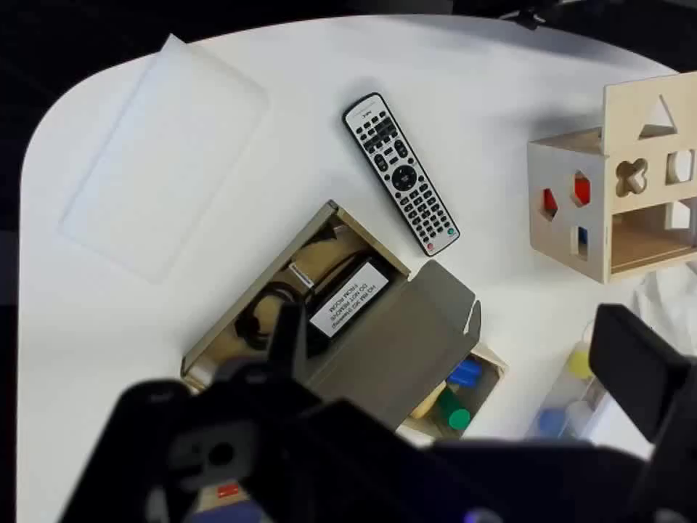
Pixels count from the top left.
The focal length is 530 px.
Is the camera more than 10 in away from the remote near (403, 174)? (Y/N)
Y
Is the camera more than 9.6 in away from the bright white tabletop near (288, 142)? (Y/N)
Y
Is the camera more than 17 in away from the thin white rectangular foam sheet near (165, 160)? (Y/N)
Y
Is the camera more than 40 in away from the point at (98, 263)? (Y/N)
N
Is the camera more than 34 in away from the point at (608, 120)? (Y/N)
N
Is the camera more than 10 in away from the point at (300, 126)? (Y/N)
Y
